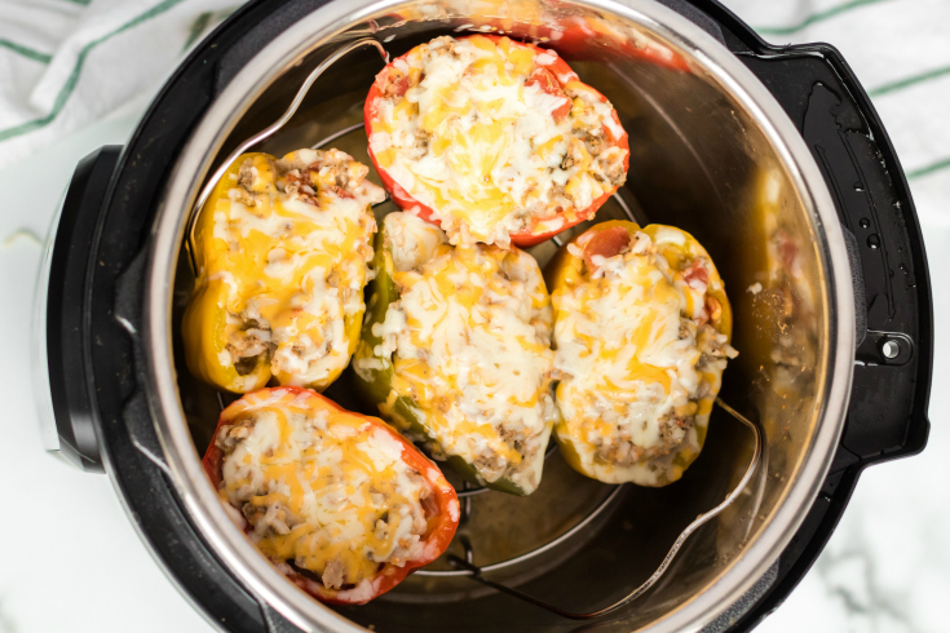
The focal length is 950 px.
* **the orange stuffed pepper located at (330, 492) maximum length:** 3.4 in
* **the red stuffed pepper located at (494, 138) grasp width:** 2.9 in
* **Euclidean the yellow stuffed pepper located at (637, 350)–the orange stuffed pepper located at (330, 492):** 4.7 in
